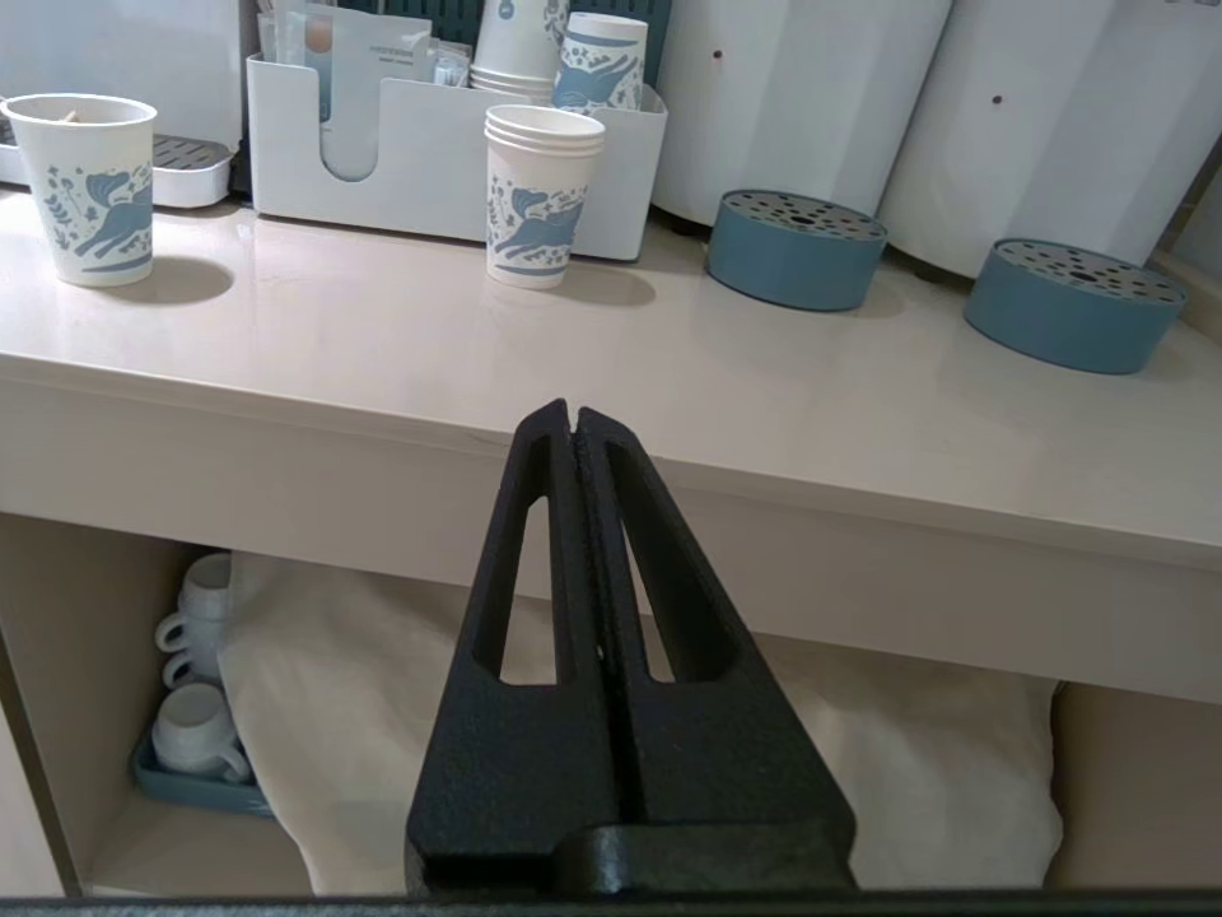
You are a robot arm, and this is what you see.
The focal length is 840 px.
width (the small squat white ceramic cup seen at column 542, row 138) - 2.3 inches
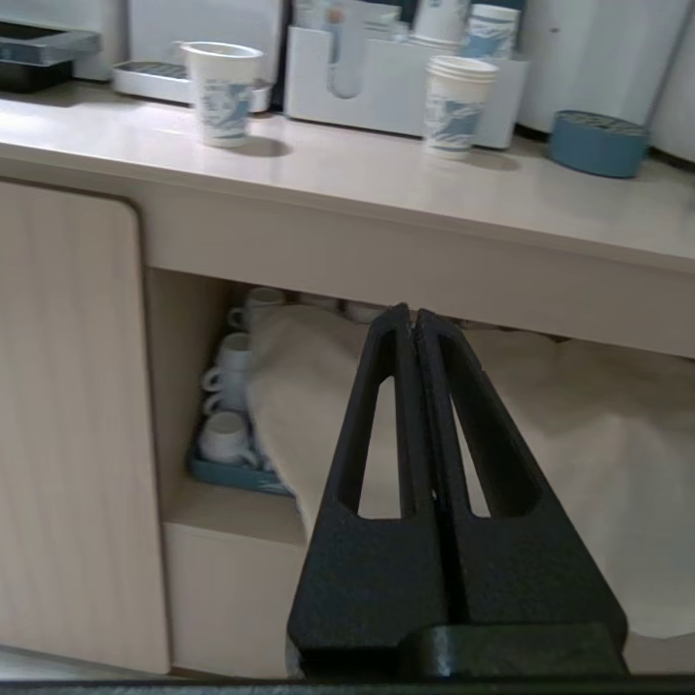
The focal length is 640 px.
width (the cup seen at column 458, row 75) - 2.5 inches
